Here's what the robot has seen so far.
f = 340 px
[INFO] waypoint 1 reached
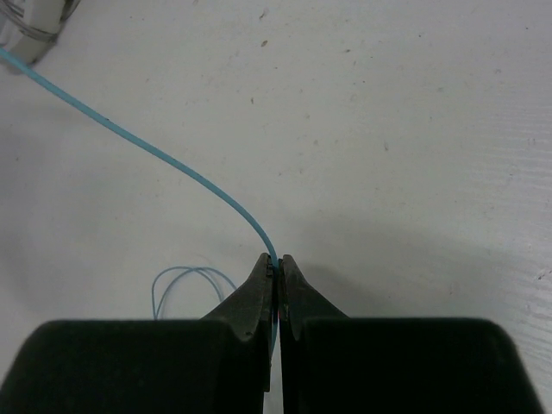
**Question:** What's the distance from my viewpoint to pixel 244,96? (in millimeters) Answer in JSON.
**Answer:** {"value_mm": 252}

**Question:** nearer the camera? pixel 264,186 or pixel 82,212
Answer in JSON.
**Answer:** {"value": "pixel 264,186"}

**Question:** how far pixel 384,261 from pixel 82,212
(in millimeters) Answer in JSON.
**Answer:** {"value_mm": 280}

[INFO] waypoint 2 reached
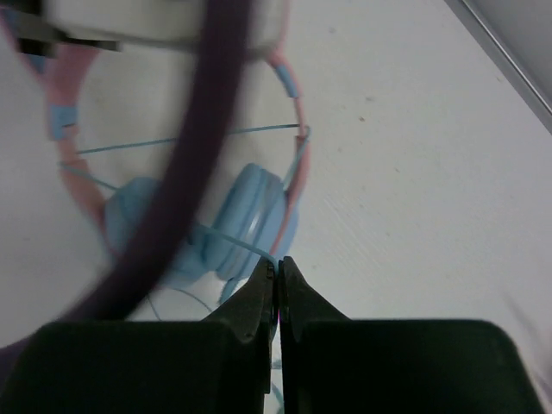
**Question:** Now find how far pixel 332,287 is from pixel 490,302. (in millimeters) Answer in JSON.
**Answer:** {"value_mm": 205}

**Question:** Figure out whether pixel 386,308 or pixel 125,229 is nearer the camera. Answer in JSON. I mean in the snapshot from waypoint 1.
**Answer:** {"value": "pixel 386,308"}

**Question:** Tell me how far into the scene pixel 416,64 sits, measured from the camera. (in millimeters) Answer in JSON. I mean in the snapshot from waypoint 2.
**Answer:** {"value_mm": 405}

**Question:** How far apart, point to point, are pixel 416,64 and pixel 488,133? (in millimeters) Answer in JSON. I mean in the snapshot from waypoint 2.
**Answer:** {"value_mm": 127}

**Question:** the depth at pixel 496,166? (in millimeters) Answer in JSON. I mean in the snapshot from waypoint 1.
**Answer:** {"value_mm": 159}

